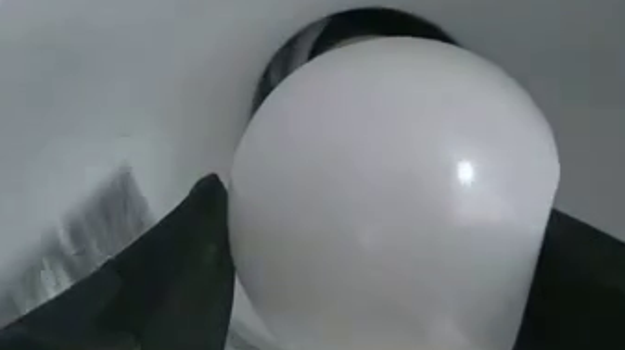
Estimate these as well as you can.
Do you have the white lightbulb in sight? Yes.
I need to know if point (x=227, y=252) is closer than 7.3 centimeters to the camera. No.
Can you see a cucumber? No.
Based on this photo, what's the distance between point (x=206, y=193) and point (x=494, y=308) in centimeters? 4.9 centimeters.
